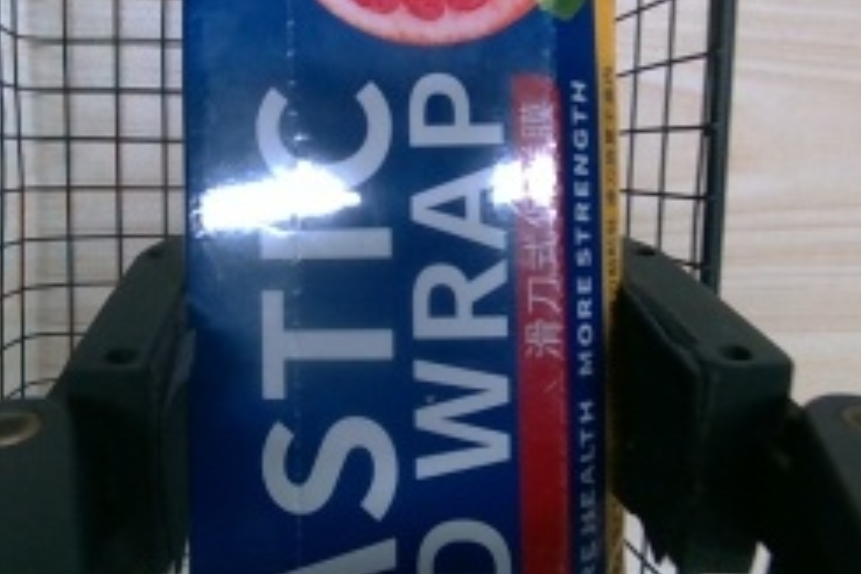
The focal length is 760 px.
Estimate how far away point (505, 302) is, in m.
0.073
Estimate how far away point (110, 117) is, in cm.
20.2
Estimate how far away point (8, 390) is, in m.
0.206
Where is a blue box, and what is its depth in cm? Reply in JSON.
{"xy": [393, 257], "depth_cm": 7.4}
